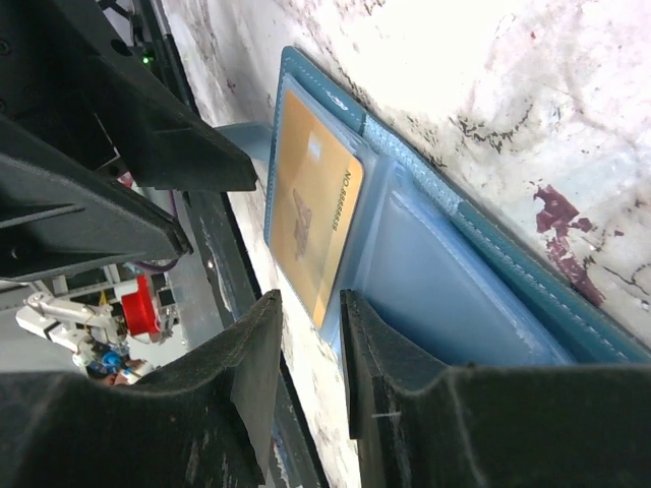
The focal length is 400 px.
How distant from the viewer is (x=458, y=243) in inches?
3.80

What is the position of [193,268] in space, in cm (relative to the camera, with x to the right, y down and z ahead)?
(-16.2, 2.6, 47.7)

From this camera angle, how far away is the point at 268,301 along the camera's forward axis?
130 millimetres

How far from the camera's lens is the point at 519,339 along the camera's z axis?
0.09 m

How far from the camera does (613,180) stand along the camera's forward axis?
0.07 m

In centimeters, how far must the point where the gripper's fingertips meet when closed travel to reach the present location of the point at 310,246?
2.3

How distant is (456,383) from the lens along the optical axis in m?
0.03

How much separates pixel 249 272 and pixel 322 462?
0.14 meters

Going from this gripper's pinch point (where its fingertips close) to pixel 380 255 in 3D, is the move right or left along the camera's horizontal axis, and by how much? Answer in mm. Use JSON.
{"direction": "right", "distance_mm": 22}

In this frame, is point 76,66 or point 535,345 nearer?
point 535,345

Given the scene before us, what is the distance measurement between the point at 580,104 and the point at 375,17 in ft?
0.21

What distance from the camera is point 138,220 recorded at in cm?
13.2

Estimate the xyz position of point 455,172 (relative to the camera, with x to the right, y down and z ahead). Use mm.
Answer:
(32, -19, 100)

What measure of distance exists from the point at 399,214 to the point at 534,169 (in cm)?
3.8

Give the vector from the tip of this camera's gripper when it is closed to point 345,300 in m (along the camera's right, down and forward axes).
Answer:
(0.011, -0.002, -0.017)

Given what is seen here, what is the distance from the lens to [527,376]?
1.30 inches

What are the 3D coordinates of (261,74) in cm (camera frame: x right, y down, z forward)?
(-3.2, -8.2, 18.8)

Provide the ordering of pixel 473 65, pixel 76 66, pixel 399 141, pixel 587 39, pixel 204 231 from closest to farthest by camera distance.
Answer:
pixel 587 39
pixel 473 65
pixel 399 141
pixel 76 66
pixel 204 231

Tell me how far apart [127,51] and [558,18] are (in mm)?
171

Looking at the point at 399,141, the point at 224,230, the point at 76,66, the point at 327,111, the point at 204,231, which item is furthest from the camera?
the point at 204,231

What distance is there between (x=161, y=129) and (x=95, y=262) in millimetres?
64

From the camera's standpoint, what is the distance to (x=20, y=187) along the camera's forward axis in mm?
137

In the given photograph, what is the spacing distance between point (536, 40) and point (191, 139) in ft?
0.45

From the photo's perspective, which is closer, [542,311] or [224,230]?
[542,311]

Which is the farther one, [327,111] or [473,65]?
[327,111]

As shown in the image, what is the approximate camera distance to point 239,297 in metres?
0.33

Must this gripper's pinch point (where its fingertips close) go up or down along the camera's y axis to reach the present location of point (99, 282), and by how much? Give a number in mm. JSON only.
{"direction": "down", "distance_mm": 180}
